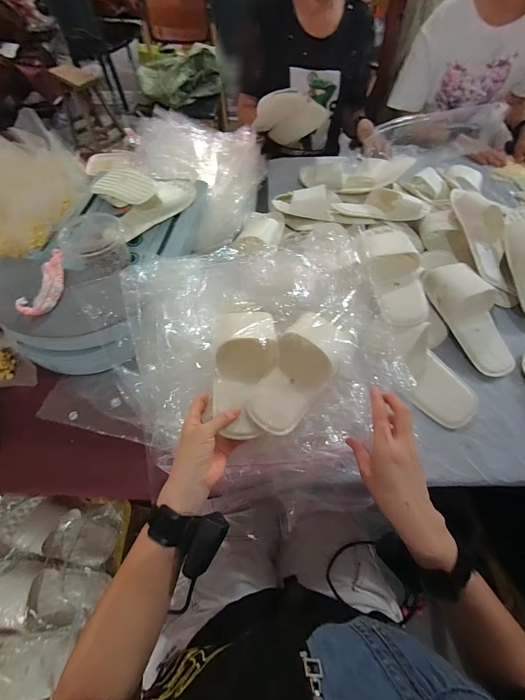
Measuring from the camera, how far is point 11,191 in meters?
0.550

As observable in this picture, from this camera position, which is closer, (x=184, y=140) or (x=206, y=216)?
(x=206, y=216)

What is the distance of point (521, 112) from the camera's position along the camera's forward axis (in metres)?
0.887

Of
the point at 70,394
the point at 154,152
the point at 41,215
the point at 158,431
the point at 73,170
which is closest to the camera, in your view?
the point at 158,431

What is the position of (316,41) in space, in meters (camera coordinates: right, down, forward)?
(0.153, -0.879, 0.835)

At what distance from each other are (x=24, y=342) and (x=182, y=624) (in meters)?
0.509

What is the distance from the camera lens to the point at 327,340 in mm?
444

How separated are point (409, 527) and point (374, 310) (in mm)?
328

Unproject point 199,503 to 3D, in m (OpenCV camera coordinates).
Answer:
(-0.080, 0.196, 0.375)

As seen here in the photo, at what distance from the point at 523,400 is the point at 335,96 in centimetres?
95.3

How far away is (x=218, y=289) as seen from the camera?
523 millimetres

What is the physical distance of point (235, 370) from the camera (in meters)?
0.481

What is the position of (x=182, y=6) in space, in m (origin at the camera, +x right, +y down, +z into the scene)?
(-0.426, -1.839, 1.571)

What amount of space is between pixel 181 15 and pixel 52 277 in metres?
2.011

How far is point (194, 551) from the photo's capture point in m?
0.356

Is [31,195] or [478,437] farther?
[31,195]

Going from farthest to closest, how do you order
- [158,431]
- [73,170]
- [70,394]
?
[73,170] > [70,394] > [158,431]

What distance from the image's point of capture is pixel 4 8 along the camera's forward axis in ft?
5.491

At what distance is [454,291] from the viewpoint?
549mm

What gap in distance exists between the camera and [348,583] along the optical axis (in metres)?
0.489

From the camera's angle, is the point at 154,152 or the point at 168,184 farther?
the point at 154,152

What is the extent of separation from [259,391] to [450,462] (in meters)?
0.333

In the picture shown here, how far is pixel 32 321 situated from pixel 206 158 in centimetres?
61.9
